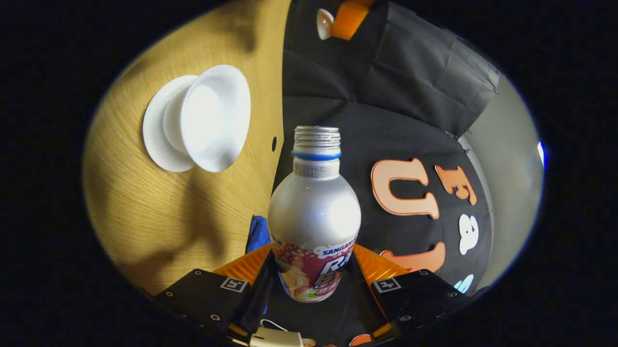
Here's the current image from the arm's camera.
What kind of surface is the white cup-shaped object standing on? A light wooden surface
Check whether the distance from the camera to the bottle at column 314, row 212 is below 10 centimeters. yes
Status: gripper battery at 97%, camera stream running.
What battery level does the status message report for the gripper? The gripper battery is at 97%.
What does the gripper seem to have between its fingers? A silver metal bottle
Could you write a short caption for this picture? A fisheye view from a gripper, with foam-like letters on a dark surface beside a wooden one.
